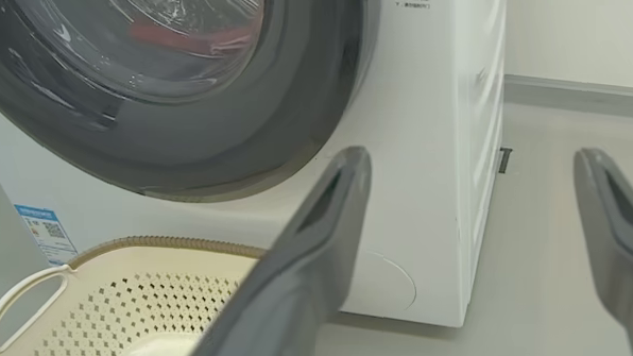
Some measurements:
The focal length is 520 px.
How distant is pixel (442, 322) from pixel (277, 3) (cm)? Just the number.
39.7
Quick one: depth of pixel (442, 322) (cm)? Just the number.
60.2
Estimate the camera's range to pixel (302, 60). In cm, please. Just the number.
40.6
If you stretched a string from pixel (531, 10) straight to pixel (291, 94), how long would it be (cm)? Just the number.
63.5
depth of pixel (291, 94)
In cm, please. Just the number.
42.7
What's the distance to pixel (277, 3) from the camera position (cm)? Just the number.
39.6
